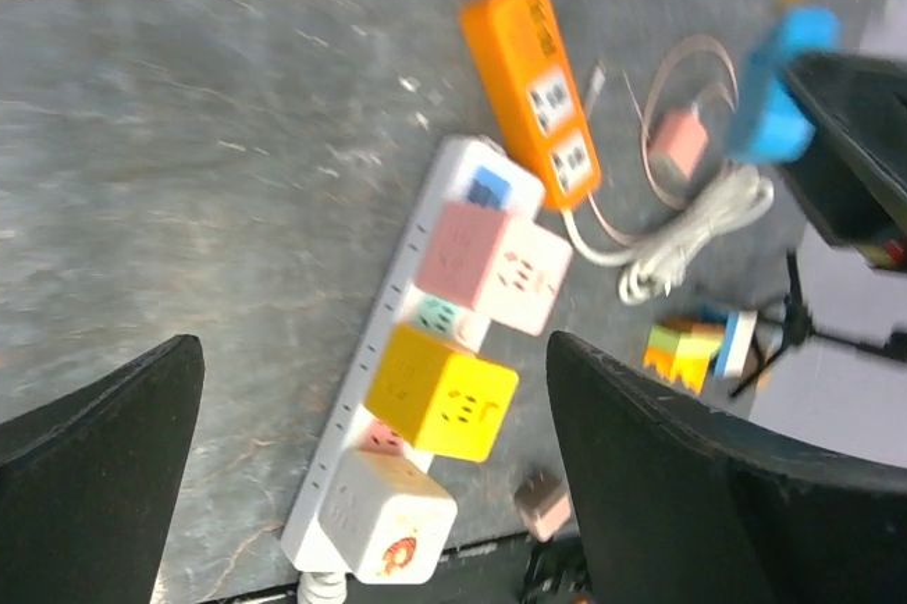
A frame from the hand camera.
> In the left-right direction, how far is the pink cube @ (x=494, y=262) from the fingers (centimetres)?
right 6.6
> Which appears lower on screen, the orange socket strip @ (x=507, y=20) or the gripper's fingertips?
the gripper's fingertips
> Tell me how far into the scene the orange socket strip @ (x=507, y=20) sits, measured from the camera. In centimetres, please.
37.0
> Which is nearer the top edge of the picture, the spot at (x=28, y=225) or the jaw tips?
the spot at (x=28, y=225)
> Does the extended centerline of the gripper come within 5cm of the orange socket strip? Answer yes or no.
no
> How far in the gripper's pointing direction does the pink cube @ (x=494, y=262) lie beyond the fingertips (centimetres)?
13.3
